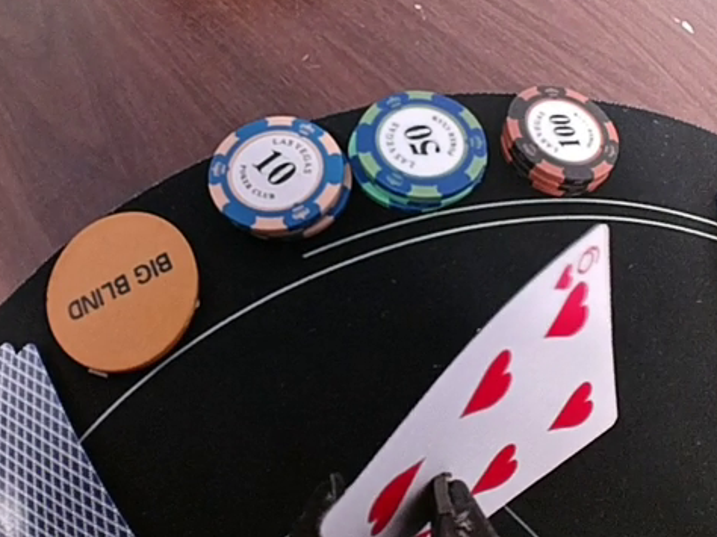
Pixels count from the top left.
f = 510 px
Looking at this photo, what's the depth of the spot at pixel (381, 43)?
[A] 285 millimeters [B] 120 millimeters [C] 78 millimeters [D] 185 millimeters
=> [D]
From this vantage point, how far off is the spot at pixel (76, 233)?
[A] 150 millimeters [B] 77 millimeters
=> [A]
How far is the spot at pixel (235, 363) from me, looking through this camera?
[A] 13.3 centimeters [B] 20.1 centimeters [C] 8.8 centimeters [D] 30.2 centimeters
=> [A]
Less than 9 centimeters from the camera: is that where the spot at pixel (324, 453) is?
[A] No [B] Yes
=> [A]
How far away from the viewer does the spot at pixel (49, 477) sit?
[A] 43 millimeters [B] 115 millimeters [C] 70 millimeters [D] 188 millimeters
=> [B]
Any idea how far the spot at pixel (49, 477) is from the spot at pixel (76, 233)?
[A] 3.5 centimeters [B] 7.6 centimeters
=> [B]
